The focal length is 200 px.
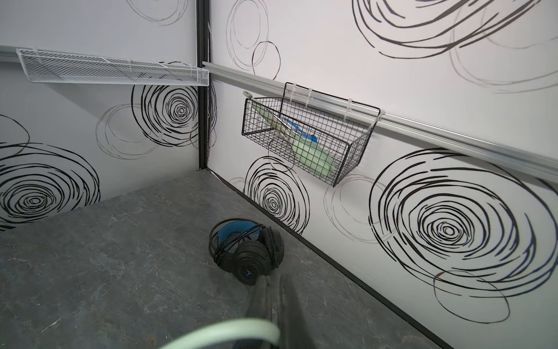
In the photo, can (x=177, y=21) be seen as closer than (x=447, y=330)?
No

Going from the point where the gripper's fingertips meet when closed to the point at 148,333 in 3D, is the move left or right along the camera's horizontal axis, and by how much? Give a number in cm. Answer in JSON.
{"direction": "left", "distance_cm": 24.2}

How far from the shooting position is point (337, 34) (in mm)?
466

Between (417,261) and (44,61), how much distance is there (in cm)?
100.2

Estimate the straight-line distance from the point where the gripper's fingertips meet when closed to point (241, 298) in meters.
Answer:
0.444

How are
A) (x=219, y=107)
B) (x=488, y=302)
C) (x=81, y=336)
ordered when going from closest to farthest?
(x=81, y=336) → (x=488, y=302) → (x=219, y=107)

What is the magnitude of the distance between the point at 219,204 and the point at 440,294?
678 mm

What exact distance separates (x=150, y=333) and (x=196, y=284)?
4.50 inches

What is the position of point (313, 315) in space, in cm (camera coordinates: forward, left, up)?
(46.2, -9.7, -31.6)

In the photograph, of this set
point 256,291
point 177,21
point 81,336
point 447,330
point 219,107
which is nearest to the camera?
point 256,291

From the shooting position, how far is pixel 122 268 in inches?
18.73

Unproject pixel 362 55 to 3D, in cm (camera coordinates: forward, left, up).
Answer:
(44.6, -20.5, 25.3)

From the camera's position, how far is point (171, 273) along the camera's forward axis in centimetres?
48.7

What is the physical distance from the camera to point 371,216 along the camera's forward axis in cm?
53.4

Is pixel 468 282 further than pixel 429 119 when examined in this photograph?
Yes

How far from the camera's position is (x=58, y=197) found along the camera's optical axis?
0.609m

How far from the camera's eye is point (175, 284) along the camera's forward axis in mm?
466

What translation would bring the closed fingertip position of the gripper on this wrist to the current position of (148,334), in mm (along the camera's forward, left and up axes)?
(286, 241, -244)

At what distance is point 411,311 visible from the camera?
51.7 cm

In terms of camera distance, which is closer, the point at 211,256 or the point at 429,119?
the point at 429,119

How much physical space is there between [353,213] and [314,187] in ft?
0.447

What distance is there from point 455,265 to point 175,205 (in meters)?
0.799

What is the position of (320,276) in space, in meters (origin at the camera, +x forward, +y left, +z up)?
(0.552, -0.134, -0.274)

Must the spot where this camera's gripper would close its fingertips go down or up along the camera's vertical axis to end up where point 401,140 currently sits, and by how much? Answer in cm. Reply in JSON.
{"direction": "up", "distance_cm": 12.2}

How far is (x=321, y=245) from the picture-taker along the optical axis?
25.94 inches

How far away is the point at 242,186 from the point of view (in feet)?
2.810

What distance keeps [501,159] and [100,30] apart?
961 millimetres
